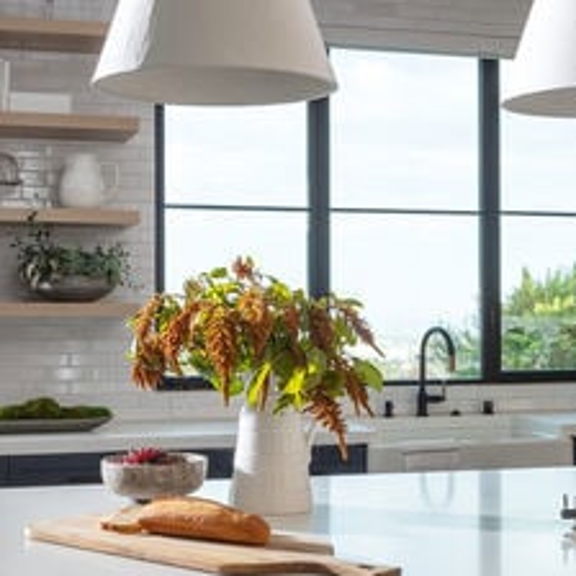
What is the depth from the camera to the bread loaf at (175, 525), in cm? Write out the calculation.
Opposite edges: (104, 519), (271, 537)
Real size across the line of sight ≈ 30.2 cm
Size in pixels = √((271 - 104)² + (537 - 519)²) = 168 px
Focal length ≈ 1400 px
Depth = focal length × real size / size in pixels = 1400 × 30.2 / 168 = 251.7 cm
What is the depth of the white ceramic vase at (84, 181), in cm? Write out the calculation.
Opposite edges: (82, 152), (82, 209)
Real size across the line of sight ≈ 23.0 cm
Size in pixels = 209 - 152 = 57 px
Depth = focal length × real size / size in pixels = 1400 × 23.0 / 57 = 564.9 cm
